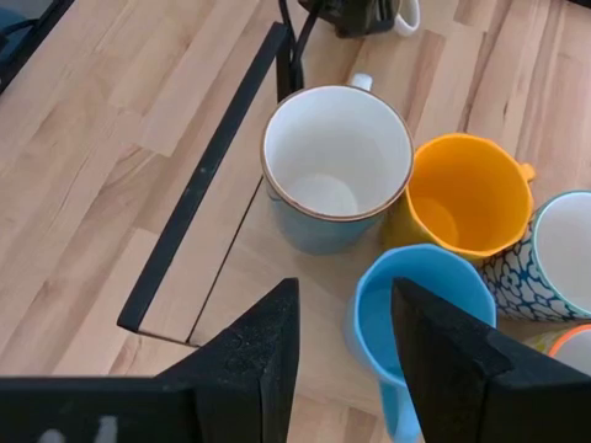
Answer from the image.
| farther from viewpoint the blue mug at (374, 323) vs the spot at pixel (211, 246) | spot at pixel (211, 246) |
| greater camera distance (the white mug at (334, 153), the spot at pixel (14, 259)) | spot at pixel (14, 259) |
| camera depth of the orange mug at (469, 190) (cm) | 31 |
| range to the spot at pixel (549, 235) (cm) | 25 |
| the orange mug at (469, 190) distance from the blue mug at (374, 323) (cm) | 13 |
